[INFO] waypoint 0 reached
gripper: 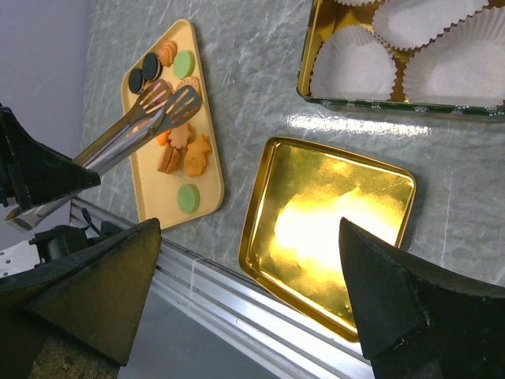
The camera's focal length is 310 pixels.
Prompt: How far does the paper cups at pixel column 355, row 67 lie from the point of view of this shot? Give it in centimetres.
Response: 30.3

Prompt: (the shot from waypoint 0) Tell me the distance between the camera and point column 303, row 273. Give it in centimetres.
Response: 34.9

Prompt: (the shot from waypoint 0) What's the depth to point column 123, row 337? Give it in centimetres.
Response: 10.9

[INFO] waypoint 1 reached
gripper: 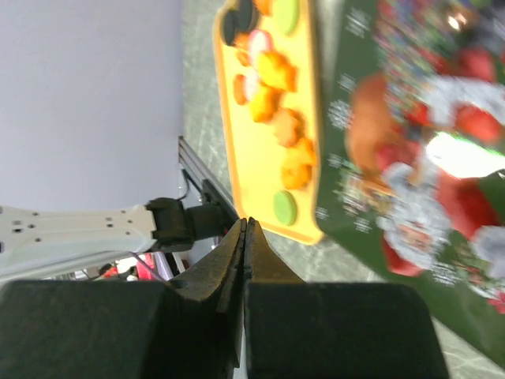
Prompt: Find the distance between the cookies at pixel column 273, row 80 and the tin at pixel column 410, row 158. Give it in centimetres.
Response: 21.9

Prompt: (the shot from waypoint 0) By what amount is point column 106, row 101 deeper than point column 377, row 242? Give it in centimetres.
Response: 55.8

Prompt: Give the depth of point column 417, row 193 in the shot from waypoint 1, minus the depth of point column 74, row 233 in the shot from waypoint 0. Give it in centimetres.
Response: -35.6

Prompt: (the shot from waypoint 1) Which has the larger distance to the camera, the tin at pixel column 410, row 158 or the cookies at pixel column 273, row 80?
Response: cookies

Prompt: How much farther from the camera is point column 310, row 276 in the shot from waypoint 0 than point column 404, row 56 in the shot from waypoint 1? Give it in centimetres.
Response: 19.1

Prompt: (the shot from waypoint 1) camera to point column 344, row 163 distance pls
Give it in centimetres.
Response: 20.1

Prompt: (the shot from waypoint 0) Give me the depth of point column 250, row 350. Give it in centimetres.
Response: 40.0

